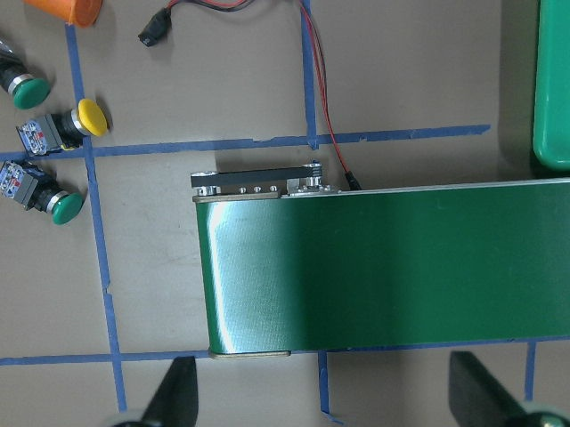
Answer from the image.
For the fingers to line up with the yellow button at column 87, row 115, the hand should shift 8.3 inches to the left.
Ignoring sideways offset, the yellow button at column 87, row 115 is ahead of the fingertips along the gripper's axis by 10.3 inches.
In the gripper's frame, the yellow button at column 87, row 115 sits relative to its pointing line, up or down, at 5.0 inches up.
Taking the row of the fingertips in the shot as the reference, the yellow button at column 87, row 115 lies above it.
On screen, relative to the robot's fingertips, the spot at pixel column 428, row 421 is lower.
